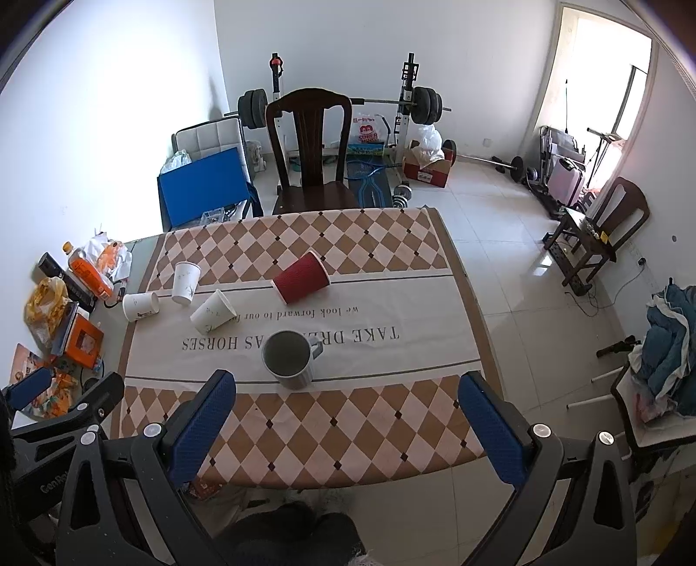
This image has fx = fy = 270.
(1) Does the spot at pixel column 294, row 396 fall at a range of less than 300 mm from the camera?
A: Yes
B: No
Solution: B: No
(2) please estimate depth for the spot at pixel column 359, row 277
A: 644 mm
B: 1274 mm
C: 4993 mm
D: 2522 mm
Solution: A: 644 mm
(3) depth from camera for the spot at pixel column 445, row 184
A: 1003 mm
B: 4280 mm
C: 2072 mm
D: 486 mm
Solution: C: 2072 mm
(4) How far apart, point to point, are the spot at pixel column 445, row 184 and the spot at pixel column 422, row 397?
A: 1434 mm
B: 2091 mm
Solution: B: 2091 mm
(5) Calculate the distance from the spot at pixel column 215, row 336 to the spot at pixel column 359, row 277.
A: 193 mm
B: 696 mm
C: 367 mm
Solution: C: 367 mm
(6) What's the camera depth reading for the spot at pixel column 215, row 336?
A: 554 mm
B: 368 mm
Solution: A: 554 mm
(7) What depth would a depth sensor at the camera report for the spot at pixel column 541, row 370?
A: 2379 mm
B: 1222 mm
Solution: B: 1222 mm
